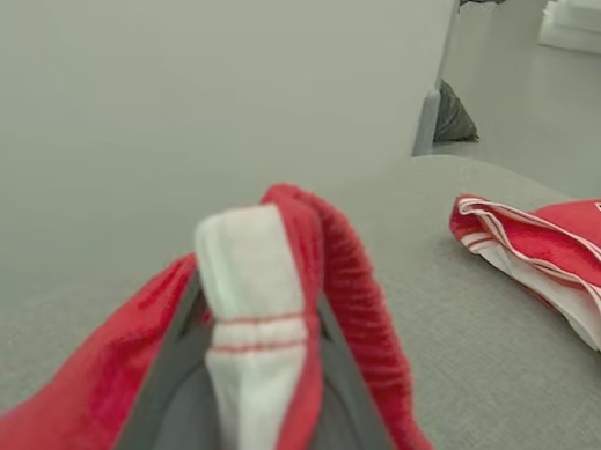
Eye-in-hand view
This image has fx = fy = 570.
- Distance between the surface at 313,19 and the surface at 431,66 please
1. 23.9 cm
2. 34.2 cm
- 2.
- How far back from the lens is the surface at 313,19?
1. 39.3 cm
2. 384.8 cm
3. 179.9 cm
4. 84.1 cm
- 4.
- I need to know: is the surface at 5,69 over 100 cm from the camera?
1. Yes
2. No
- 2.
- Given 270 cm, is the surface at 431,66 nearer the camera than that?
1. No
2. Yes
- 2.
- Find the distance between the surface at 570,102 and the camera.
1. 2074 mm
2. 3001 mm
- 1.
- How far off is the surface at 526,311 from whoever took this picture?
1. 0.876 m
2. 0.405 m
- 2.
